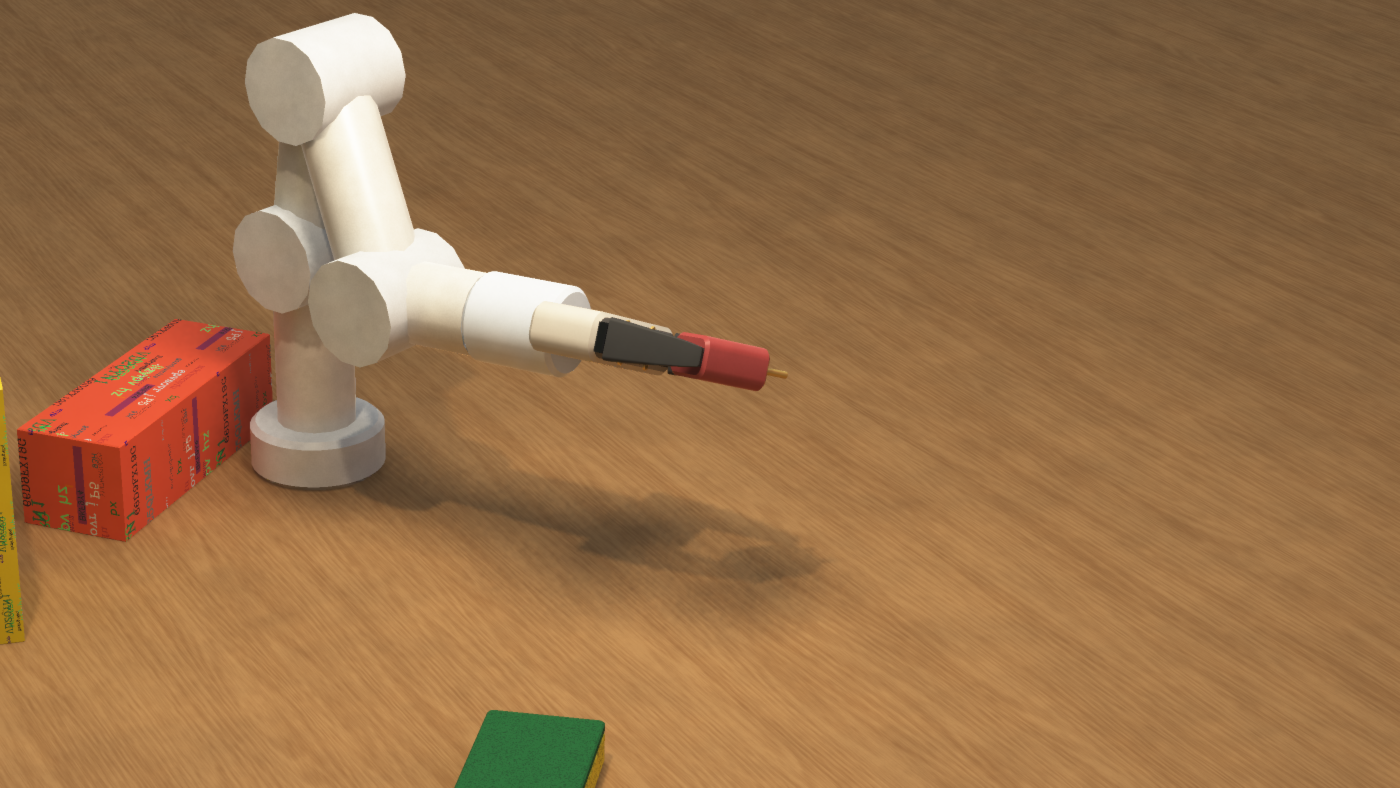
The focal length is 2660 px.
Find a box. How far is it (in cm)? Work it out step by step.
Position in the image: (143, 429)
Endpoints: (105, 367), (189, 489)
Size in pixels = √((189 − 105)² + (489 − 367)²) = 148 px
Physical size ≈ 10.0 cm
Depth = focal length × physical size ÷ size in pixels = 2660 × 10.0 ÷ 148 = 179.7 cm
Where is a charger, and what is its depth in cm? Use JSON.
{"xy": [729, 363], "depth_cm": 154.6}
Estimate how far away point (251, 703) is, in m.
1.517
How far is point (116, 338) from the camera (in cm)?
200.4
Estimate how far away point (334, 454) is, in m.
1.762
